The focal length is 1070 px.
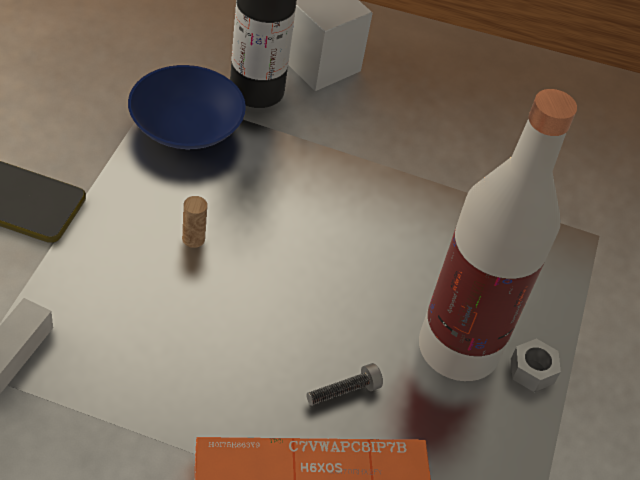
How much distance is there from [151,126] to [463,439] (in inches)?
17.69

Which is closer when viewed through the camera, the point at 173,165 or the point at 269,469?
the point at 269,469

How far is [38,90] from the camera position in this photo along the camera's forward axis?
44.15 inches

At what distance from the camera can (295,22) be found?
3.762 feet

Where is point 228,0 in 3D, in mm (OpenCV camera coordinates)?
(-107, -280, 1256)

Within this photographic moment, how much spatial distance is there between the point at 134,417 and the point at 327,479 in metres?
0.17

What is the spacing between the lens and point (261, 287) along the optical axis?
99.3 centimetres

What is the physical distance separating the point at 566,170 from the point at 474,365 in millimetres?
305

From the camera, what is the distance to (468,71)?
1228 mm

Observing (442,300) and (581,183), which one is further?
(581,183)

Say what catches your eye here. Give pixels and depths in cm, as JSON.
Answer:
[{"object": "bowl", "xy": [186, 106], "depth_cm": 112.8}, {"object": "bottle", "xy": [498, 249], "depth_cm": 81.7}]

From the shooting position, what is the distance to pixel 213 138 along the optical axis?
1098 mm

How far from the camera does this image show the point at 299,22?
1141 millimetres

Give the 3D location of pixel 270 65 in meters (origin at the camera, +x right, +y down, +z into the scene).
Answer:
(-0.051, -0.179, 1.102)

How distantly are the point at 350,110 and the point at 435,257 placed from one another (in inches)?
8.36

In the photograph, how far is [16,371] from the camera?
0.90 m

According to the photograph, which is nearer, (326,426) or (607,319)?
(326,426)

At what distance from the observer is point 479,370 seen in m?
0.94
